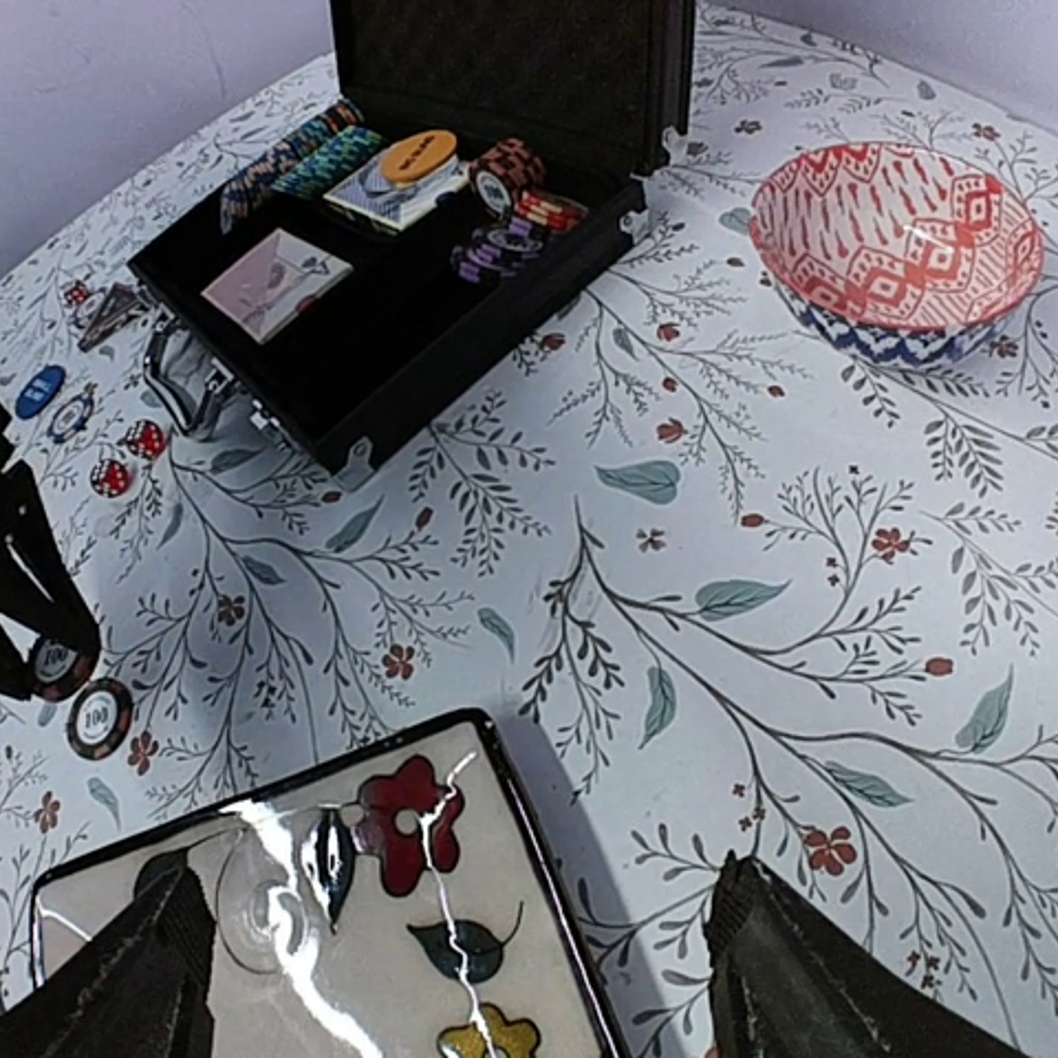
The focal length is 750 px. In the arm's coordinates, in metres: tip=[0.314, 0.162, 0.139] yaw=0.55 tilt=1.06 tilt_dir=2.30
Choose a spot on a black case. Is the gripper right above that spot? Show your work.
Black case: at (587, 78)
Where the gripper would land: (606, 936)
Error right in the picture ≈ 0.057 m (as if seen from straight overhead; perspective puts the point's pixel left of the landing spot)
Error up in the picture ≈ 0.363 m
Picture right, in the arm's axes = (cos(yaw), sin(yaw)) = (cos(0.55), sin(0.55)) = (0.853, 0.523)
Picture up, in the arm's axes = (-sin(yaw), cos(yaw)) = (-0.523, 0.853)
Move = error right × picture right + error up × picture up = 0.057 × (0.853, 0.523) + 0.363 × (-0.523, 0.853) = (-0.141, 0.339) m
New position = tip + move = (0.314, 0.162) + (-0.141, 0.339) = (0.173, 0.501) m
Length of the move = √((-0.141)² + 0.339²) = 0.367 m
Lined up (within 0.02 m)? 0.367 ≥ 0.02, so no
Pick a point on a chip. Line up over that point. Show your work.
Chip: at (102, 715)
Where the gripper would land: (606, 936)
Error right in the picture ≈ -0.214 m
Error up in the picture ≈ 0.096 m
Picture right, in the arm's axes = (cos(yaw), sin(yaw)) = (cos(0.55), sin(0.55)) = (0.853, 0.523)
Picture up, in the arm's axes = (-sin(yaw), cos(yaw)) = (-0.523, 0.853)
Move = error right × picture right + error up × picture up = -0.214 × (0.853, 0.523) + 0.096 × (-0.523, 0.853) = (-0.233, -0.030) m
New position = tip + move = (0.314, 0.162) + (-0.233, -0.030) = (0.081, 0.132) m
Length of the move = √((-0.233)² + (-0.030)²) = 0.235 m
Lined up already (within 0.02 m)? 0.235 ≥ 0.02, so no
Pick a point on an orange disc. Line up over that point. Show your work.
Orange disc: at (426, 153)
Where the gripper would land: (606, 936)
Error right in the picture ≈ -0.041 m
Error up in the picture ≈ 0.390 m
Picture right, in the arm's axes = (cos(yaw), sin(yaw)) = (cos(0.55), sin(0.55)) = (0.853, 0.523)
Picture up, in the arm's axes = (-sin(yaw), cos(yaw)) = (-0.523, 0.853)
Move = error right × picture right + error up × picture up = -0.041 × (0.853, 0.523) + 0.390 × (-0.523, 0.853) = (-0.239, 0.311) m
New position = tip + move = (0.314, 0.162) + (-0.239, 0.311) = (0.075, 0.473) m
Length of the move = √((-0.239)² + 0.311²) = 0.392 m
Lined up already (within 0.02 m)? 0.392 ≥ 0.02, so no
